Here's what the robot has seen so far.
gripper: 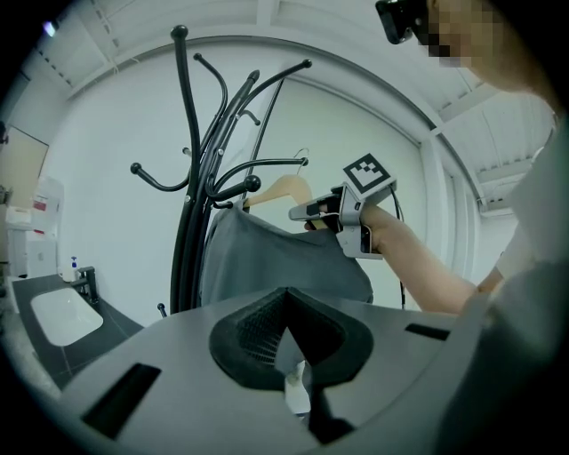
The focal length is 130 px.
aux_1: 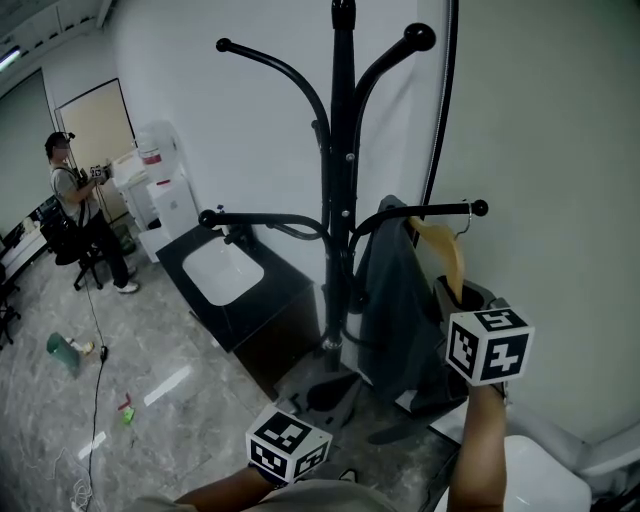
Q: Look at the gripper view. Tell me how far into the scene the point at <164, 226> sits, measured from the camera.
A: 43 cm
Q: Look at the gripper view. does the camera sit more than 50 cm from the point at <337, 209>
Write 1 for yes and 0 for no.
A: 0
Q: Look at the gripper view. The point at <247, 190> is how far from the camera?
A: 16 cm
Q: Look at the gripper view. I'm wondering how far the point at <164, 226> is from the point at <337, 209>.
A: 61 cm
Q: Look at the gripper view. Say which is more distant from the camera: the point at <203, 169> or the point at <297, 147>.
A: the point at <297, 147>
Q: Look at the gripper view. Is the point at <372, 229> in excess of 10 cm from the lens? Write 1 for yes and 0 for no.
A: 1
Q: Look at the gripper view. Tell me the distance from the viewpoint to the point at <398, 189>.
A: 84 cm
